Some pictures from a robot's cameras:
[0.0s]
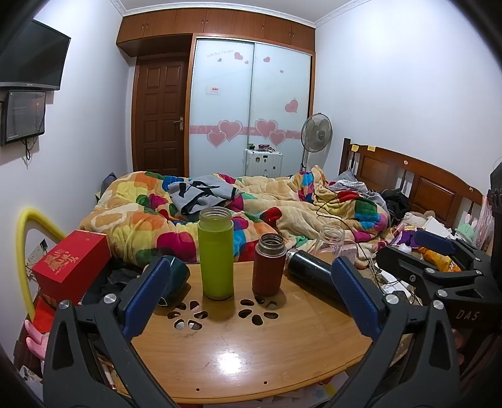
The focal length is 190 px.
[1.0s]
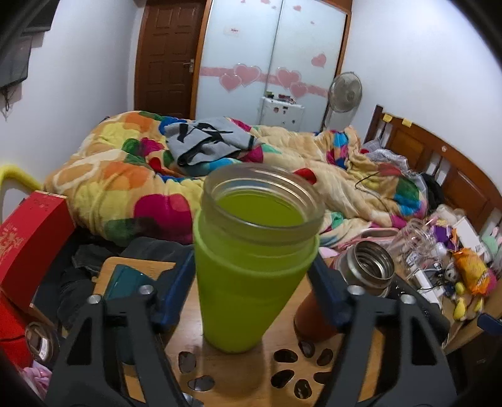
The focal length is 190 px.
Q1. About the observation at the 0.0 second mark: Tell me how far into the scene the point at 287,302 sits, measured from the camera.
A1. Its depth is about 14 in.

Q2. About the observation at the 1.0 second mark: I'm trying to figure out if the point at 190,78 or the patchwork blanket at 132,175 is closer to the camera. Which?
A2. The patchwork blanket at 132,175 is the nearer one.

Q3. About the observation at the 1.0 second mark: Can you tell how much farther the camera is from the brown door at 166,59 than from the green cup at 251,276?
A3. Depth difference is 68 in.

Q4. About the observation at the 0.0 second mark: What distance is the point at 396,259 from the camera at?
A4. Maybe 4 in.

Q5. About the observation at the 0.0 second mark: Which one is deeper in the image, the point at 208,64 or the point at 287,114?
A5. That would be the point at 287,114.

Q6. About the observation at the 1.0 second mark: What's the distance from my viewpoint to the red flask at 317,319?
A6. The camera is 6 in from the red flask at 317,319.

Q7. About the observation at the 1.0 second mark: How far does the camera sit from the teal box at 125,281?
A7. The camera is 5 in from the teal box at 125,281.

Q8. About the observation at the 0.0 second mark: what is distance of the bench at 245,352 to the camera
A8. The depth is 10 in.

